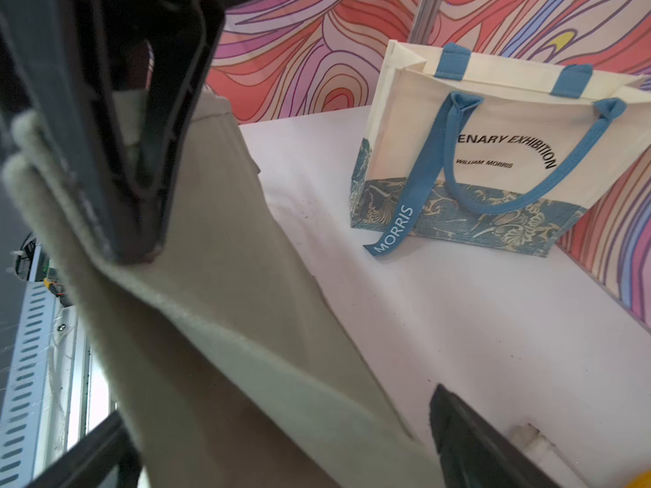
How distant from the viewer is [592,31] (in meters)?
0.51

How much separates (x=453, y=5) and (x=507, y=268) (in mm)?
557

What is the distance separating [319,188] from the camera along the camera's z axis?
1.940 feet

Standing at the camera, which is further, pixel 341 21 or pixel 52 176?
pixel 341 21

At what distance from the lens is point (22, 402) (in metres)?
0.30

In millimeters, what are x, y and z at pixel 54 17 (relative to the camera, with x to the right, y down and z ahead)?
(-49, -38, 48)

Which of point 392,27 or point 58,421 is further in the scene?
point 392,27

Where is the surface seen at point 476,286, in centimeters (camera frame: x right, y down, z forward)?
(23.8, 6.4, 50.8)

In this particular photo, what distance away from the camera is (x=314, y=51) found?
27.04 inches

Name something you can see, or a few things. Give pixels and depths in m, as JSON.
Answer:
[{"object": "cream tote", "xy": [507, 158], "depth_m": 0.463}]

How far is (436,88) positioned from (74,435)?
55.2 centimetres

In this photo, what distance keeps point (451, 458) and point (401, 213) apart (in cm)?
43.1

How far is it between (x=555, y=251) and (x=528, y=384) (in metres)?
0.27

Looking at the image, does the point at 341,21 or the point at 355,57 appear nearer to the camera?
the point at 341,21

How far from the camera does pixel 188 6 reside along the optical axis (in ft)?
0.28

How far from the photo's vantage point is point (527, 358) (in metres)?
0.45

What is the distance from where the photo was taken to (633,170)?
1.671 feet

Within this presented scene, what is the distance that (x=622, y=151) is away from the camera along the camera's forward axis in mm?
438
